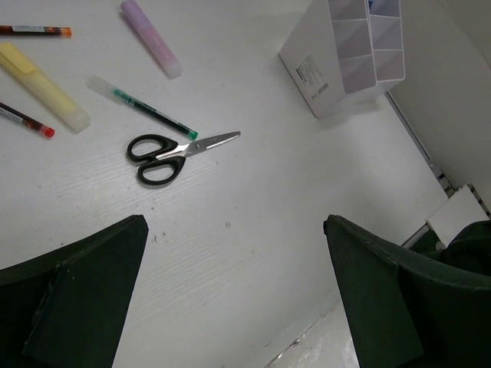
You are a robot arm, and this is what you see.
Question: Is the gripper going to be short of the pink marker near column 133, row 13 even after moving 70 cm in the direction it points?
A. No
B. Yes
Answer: A

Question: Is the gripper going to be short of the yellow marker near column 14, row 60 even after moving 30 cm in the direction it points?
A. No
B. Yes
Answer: A

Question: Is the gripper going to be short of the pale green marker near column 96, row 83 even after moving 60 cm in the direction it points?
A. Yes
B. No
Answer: B

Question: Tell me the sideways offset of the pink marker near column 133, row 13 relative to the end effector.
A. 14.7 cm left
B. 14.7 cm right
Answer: A

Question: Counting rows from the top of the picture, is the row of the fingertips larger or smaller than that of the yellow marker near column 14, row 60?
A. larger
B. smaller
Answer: A

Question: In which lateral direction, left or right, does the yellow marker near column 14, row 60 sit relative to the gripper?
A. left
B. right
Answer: A

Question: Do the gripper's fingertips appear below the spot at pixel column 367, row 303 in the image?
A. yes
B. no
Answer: B

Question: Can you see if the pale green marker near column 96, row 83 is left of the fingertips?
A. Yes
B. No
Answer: A

